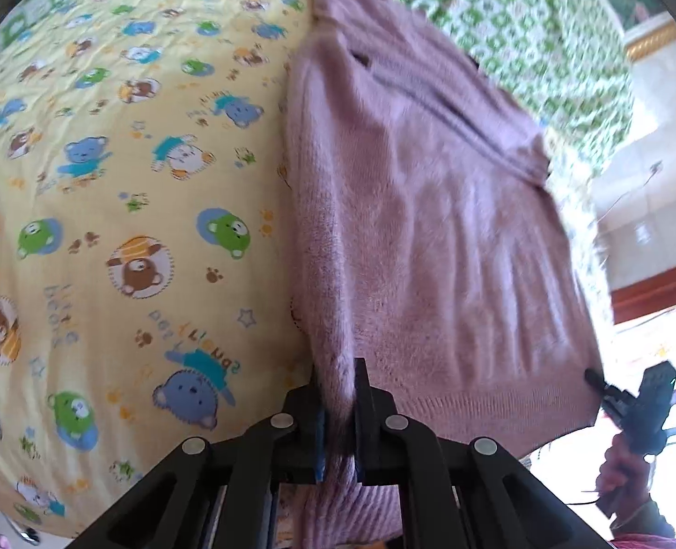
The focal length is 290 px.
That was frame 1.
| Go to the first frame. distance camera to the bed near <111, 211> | 11.6 cm. |
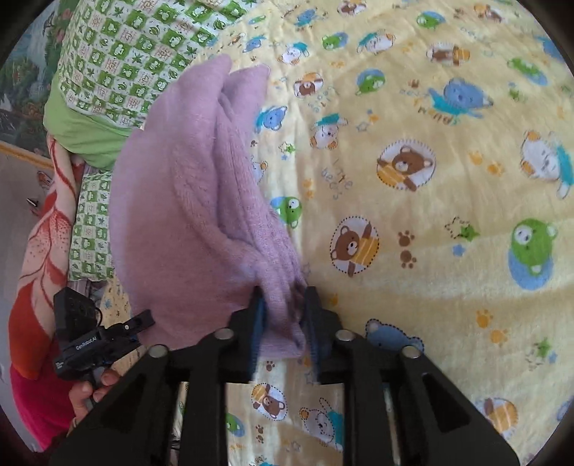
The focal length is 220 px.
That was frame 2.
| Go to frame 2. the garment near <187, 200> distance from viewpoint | 12.2 cm. |
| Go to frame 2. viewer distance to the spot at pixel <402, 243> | 8.5 cm. |
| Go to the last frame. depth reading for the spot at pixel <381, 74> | 10.7 cm. |
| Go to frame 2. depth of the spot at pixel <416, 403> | 4.3 cm. |
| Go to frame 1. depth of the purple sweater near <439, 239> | 22.6 cm. |
